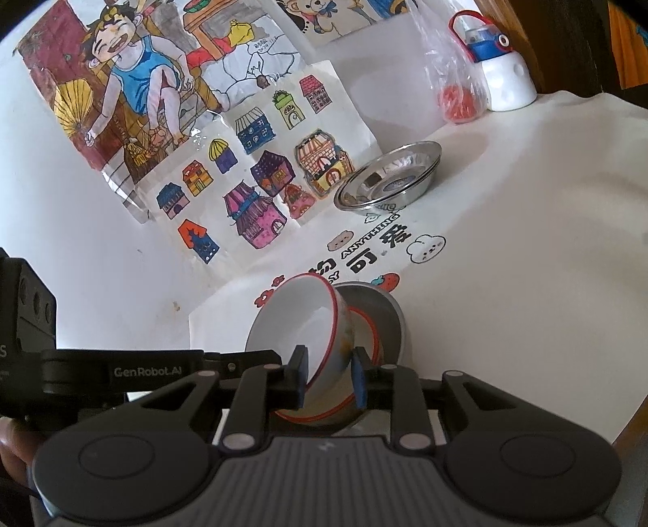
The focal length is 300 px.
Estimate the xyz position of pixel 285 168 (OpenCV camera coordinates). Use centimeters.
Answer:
(-6.6, -17.9, 44.9)

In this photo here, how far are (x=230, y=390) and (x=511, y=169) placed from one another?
0.35m

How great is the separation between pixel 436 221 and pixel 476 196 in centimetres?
5.5

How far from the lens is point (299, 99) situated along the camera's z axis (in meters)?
0.41

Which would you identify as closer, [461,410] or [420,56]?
[461,410]

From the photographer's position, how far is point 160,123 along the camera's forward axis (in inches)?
14.02

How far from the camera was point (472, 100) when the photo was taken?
0.40 metres

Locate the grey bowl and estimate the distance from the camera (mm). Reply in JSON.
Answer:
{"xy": [391, 314], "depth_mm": 165}

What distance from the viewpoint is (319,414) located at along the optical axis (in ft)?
0.45

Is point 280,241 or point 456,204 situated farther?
point 280,241

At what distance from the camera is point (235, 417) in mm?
64

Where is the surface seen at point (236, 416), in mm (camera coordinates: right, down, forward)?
(-22, 32, 65)

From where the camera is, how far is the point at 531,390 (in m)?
0.13

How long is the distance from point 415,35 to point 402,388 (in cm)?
59.1

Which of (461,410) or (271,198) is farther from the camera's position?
(271,198)

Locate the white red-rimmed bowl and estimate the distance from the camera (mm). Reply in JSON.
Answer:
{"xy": [302, 320], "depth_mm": 187}

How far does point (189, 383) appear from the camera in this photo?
0.08 m

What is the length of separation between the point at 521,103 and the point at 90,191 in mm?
722

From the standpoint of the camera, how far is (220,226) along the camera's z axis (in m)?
0.46
